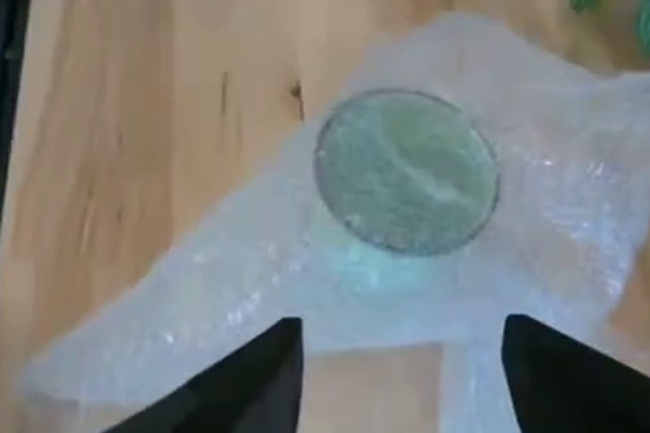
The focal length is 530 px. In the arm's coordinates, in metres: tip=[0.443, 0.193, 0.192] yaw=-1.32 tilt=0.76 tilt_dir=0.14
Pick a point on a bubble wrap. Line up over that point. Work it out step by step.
Bubble wrap: at (580, 128)
Where the gripper would land: (344, 421)
Offset right in the image: about 0.178 m
Offset up in the image: about 0.215 m
Image right, in the arm's axes = (cos(yaw), sin(yaw)) = (cos(-1.32), sin(-1.32)) = (0.248, -0.969)
Image up, in the arm's axes = (-sin(yaw), cos(yaw)) = (0.969, 0.248)
Move = offset right * image right + offset up * image up = 0.178 * (0.248, -0.969) + 0.215 * (0.969, 0.248) = (0.252, -0.119) m
Goal = tip + move = (0.443, 0.193) + (0.252, -0.119) = (0.695, 0.074) m
Distance to move = sqrt(0.252^2 + (-0.119)^2) = 0.279 m
Already lined up (within 0.02 m)? 0.279 >= 0.02, so no
